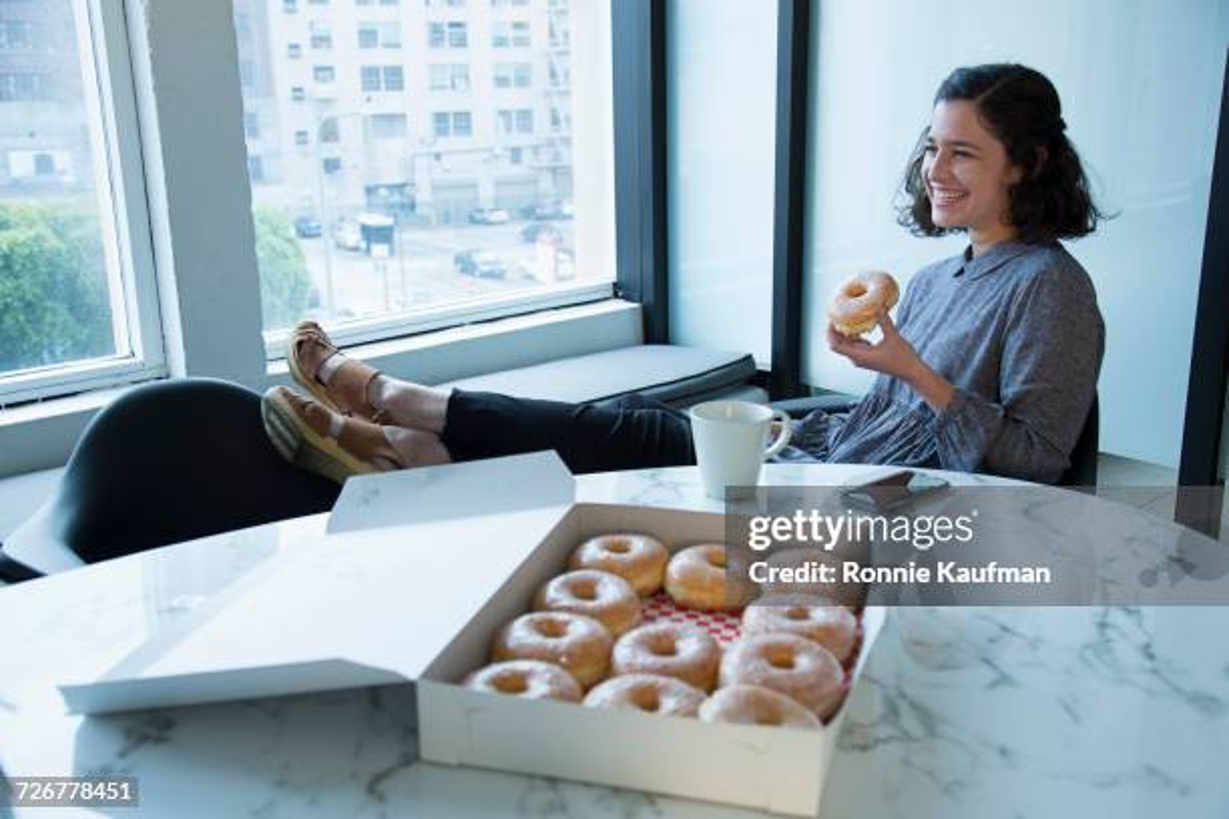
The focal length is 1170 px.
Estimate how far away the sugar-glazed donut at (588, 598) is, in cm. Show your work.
Edges: (543, 584), (641, 618)
Real size: about 9.8 cm
Apparent size = sqrt((641 - 543)^2 + (618 - 584)^2) = 104 px
Distance = focal length * real size / apparent size = 1170 * 9.8 / 104 = 110.2 cm
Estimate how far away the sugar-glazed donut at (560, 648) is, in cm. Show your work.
Edges: (497, 634), (609, 670)
Real size: about 10.0 cm
Apparent size = sqrt((609 - 497)^2 + (670 - 634)^2) = 118 px
Distance = focal length * real size / apparent size = 1170 * 10.0 / 118 = 99.2 cm
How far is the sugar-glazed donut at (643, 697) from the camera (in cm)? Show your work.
Edges: (591, 688), (703, 701)
Real size: about 8.9 cm
Apparent size = sqrt((703 - 591)^2 + (701 - 688)^2) = 113 px
Distance = focal length * real size / apparent size = 1170 * 8.9 / 113 = 92.2 cm
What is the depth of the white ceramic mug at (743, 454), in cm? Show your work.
Edges: (691, 435), (791, 435)
Real size: about 12.0 cm
Apparent size = 791 - 691 = 100 px
Distance = focal length * real size / apparent size = 1170 * 12.0 / 100 = 140.4 cm
